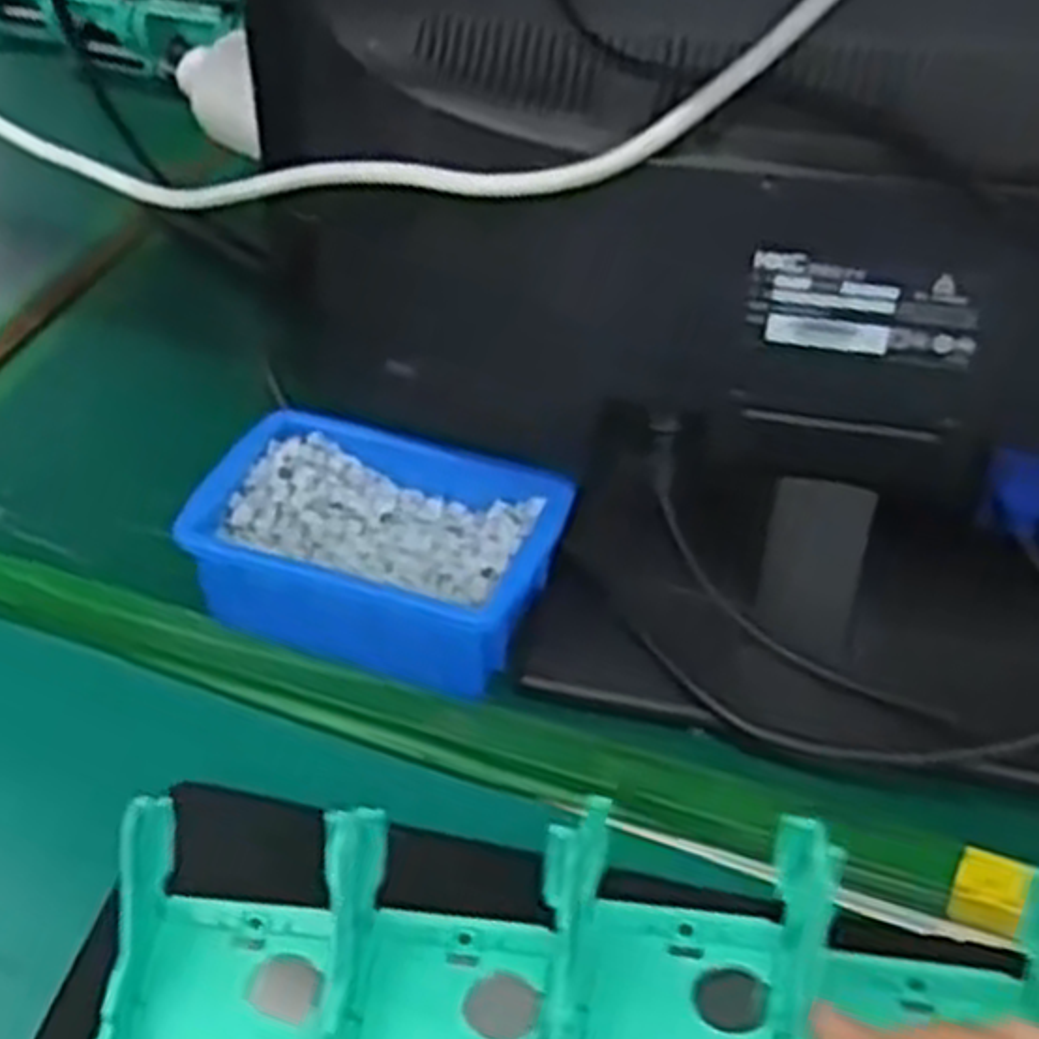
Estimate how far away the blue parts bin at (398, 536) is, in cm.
60.5
